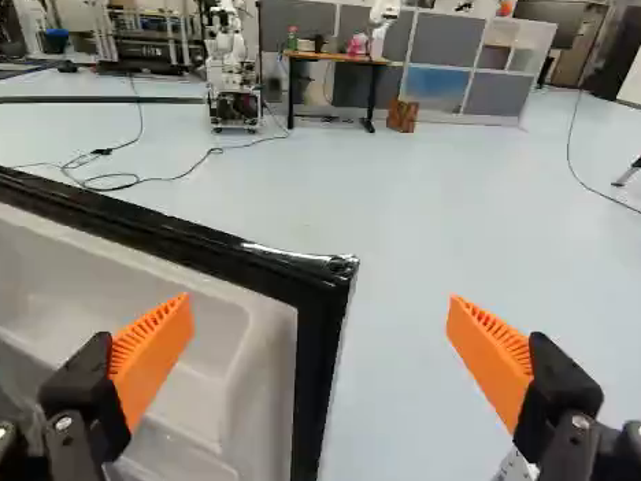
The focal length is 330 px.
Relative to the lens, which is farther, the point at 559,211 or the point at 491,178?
the point at 491,178

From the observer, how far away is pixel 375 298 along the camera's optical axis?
4.718 feet

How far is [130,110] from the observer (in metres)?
3.722

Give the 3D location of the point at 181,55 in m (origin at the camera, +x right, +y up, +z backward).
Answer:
(-2.446, 3.262, -5.648)

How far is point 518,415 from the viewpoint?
0.120 m

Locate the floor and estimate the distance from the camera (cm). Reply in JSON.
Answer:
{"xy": [419, 202], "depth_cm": 227.3}

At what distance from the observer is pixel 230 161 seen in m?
2.650

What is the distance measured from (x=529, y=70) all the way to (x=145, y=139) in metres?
4.577

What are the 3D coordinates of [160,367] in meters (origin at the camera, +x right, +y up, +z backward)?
(-0.072, -0.057, -0.149)

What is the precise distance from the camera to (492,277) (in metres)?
1.631

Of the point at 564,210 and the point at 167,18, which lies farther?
the point at 167,18

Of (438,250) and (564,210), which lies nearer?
(438,250)

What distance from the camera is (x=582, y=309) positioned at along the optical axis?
1485 mm

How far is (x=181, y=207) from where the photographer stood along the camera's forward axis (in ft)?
6.479

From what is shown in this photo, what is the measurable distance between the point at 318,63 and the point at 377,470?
150.43 inches

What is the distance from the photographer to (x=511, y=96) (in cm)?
417.1

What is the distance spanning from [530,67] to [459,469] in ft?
15.780

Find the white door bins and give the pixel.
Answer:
(119,284)

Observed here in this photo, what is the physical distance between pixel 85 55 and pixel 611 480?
26.801ft
